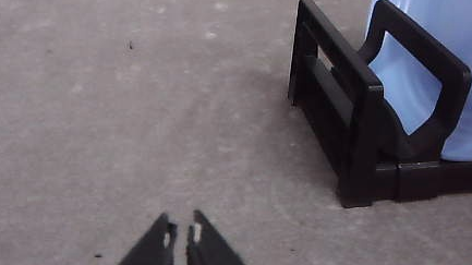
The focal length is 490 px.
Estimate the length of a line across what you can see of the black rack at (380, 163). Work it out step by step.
Actual size ≈ 12.7 cm
Edge pixels: (389, 2), (409, 200)
Size in the image = √((409 − 389)² + (200 − 2)²) = 199 px
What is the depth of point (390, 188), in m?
0.28
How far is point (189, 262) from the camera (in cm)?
10.3
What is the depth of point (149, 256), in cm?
9.9
